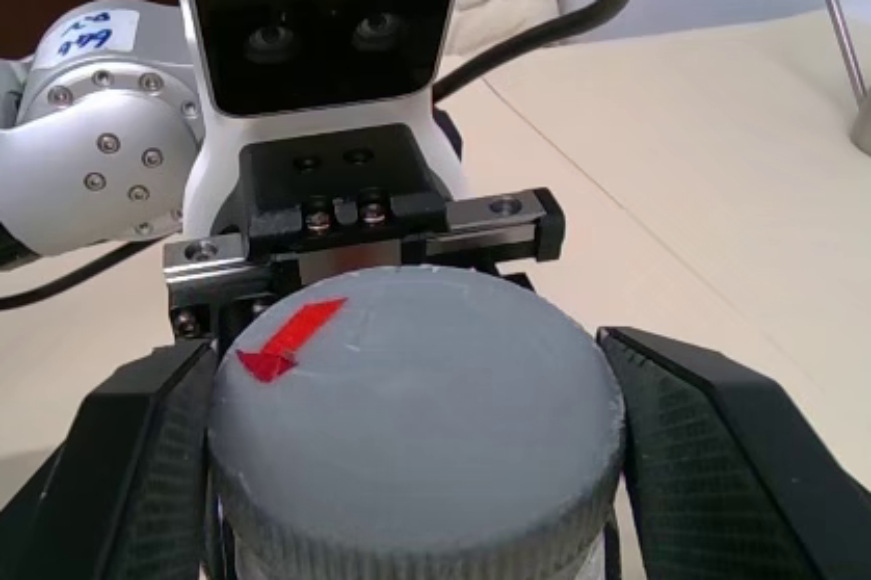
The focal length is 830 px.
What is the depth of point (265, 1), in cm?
12.1
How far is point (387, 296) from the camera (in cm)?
10.7
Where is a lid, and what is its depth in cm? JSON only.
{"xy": [416, 427], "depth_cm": 8.9}
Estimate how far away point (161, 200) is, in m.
0.224
